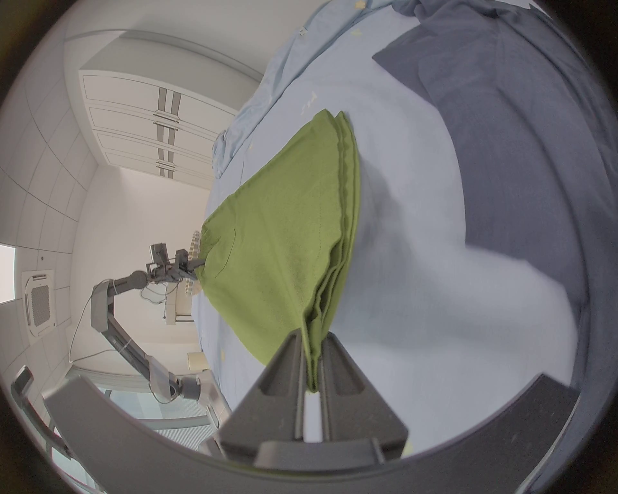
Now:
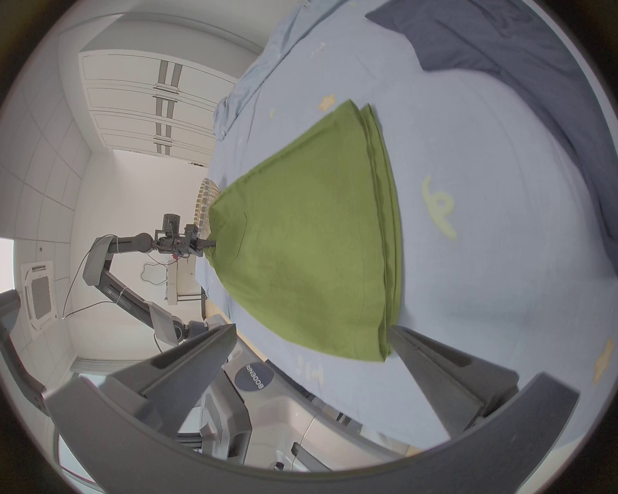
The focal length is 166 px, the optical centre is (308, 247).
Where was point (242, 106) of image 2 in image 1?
[236, 149]
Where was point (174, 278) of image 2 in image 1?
[173, 299]
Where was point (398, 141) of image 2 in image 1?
[379, 369]
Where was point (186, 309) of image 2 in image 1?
[183, 329]
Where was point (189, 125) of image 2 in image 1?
[190, 153]
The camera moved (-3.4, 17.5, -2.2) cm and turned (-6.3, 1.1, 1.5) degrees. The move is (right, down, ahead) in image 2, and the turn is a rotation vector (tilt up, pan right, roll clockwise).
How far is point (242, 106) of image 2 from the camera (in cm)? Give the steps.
Match in image 1: (236, 149)
Lens distortion: too large to triangulate
Depth by eye ≈ 62.7 cm
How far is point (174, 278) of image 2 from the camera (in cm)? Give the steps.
Match in image 1: (173, 299)
Lens distortion: too large to triangulate
Depth by eye ≈ 259.0 cm
